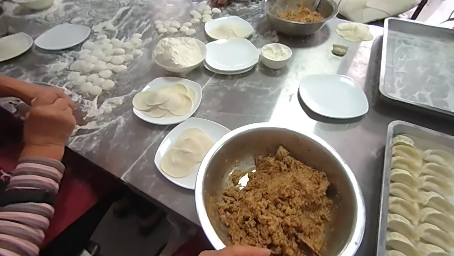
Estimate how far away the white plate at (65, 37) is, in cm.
86.3
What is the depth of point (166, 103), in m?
0.600
